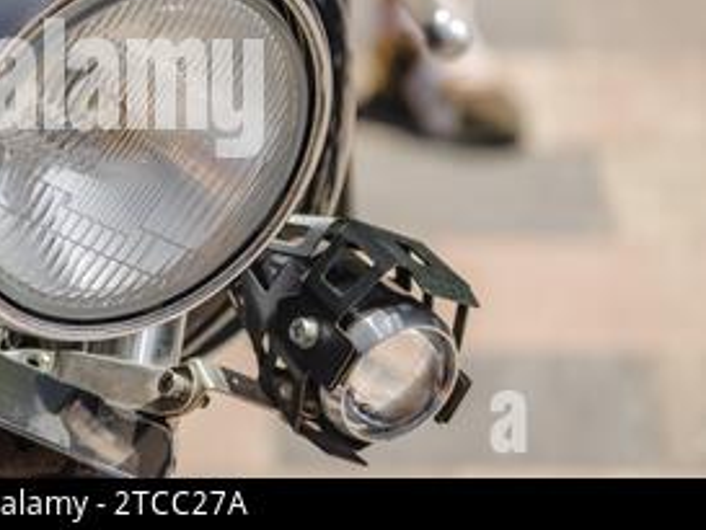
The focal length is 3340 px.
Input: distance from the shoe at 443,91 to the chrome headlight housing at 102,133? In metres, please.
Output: 1.87 m
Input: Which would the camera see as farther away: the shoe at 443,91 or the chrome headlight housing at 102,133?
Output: The shoe
